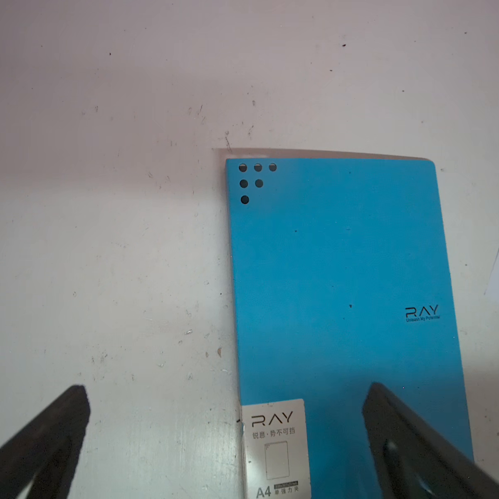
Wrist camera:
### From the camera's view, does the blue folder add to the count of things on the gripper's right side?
yes

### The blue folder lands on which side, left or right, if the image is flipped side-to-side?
left

